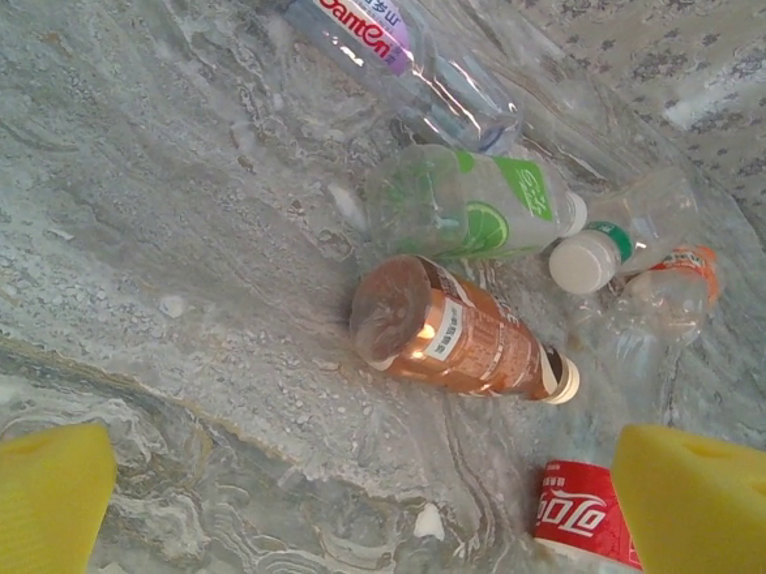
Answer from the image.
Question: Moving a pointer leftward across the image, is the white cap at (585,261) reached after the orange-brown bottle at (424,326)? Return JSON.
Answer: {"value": "no"}

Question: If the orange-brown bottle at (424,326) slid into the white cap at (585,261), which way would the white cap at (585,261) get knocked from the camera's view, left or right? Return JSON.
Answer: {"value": "right"}

